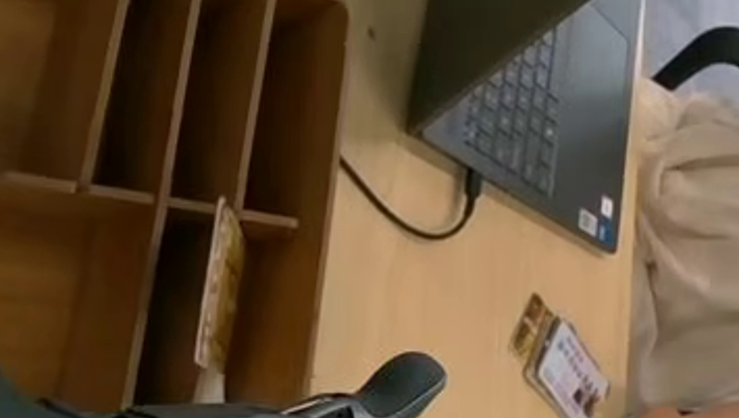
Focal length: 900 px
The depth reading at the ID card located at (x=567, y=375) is 659mm.
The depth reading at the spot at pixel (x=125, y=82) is 375mm.
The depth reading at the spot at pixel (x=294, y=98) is 377mm.
